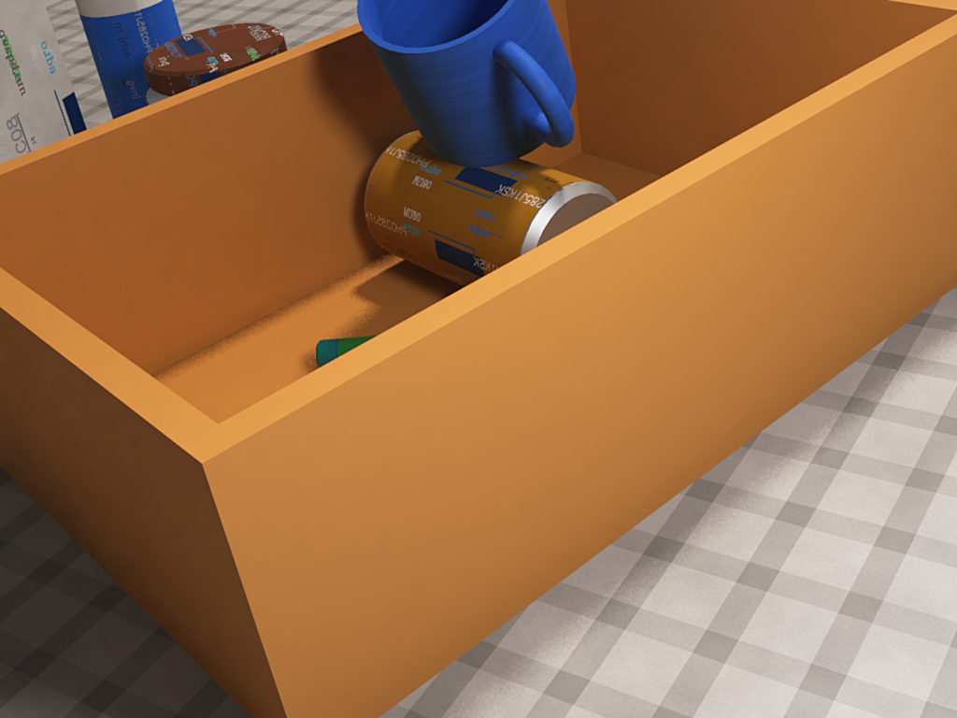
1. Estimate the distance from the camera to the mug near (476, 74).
52.2 cm
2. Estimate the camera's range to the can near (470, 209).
56.1 cm
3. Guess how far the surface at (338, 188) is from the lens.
62.5 cm
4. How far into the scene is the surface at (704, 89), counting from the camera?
63.5 cm
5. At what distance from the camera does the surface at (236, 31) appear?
72.4 cm
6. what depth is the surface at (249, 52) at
68.5 cm
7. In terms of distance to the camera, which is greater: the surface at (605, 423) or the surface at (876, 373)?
The surface at (876, 373)
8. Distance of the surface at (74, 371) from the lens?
37.4 cm
